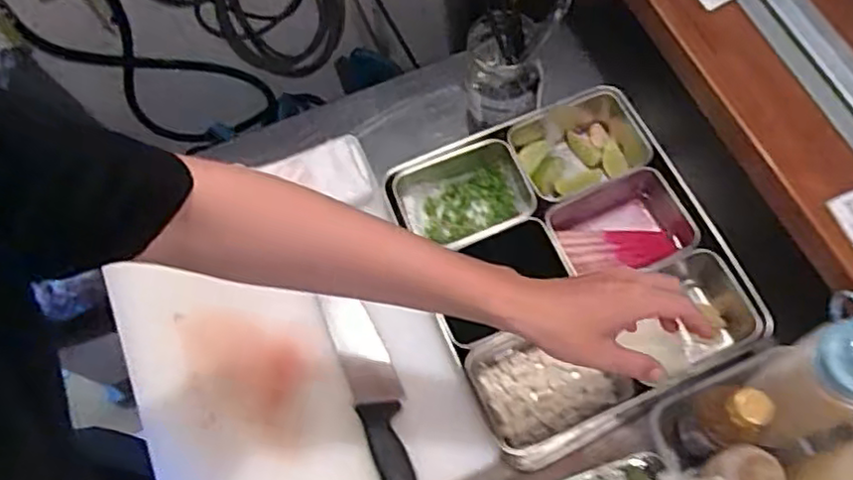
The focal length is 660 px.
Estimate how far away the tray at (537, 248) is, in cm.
69.5
